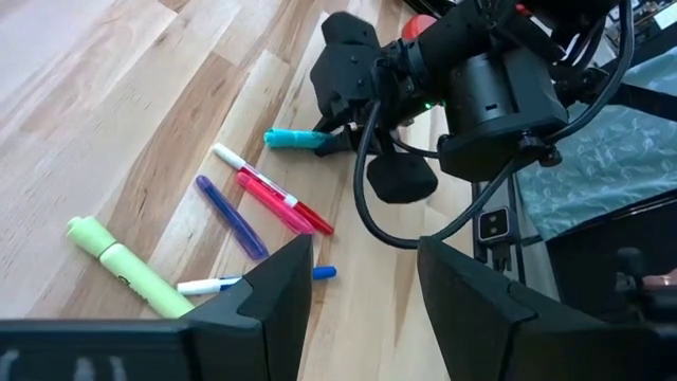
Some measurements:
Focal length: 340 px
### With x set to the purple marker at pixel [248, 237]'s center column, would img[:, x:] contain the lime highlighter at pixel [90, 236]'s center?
no

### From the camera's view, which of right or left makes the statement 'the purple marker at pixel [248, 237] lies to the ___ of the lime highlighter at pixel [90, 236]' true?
right

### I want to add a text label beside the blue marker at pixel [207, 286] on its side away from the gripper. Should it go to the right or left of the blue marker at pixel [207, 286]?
left

